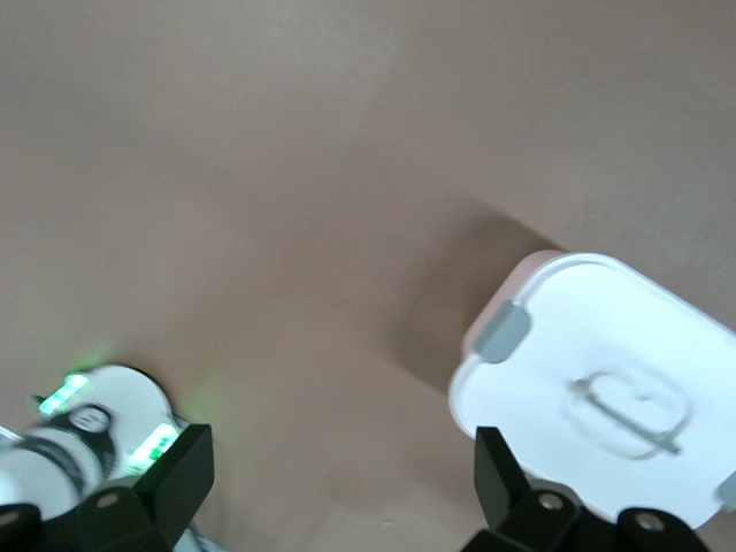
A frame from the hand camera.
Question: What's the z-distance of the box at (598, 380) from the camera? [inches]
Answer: 17.8 in

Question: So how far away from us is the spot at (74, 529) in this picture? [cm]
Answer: 10.0 cm

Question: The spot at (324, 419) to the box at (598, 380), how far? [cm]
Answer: 38.6 cm

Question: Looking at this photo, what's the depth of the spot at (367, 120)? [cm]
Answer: 54.5 cm

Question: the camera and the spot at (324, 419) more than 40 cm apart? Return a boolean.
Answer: True

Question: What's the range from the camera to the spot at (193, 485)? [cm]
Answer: 13.5 cm

